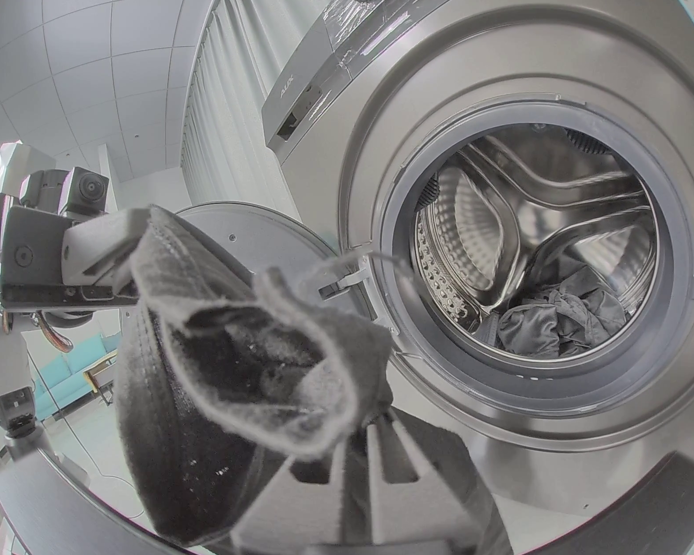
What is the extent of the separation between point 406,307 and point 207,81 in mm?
2732

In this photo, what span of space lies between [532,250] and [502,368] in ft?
0.830

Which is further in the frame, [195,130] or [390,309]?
[195,130]

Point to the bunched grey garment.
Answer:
(218,396)

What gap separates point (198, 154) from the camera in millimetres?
2455

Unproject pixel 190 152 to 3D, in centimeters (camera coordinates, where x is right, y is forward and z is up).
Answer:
(-235.6, 278.0, 185.3)

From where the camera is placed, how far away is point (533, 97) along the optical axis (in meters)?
0.107

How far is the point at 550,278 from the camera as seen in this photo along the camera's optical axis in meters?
0.380

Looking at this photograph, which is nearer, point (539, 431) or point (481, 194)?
point (539, 431)

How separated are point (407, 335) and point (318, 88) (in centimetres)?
34.9

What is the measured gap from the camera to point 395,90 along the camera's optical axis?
18.2 centimetres

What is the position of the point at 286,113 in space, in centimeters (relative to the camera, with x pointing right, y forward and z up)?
(-8.9, 28.1, 23.5)

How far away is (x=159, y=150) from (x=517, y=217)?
4.562 m

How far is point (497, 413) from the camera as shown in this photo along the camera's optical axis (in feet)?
0.808

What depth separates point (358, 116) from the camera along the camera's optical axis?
0.217m

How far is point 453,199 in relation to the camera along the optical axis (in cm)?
48.1

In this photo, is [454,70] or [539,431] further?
[539,431]

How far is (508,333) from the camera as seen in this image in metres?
0.350
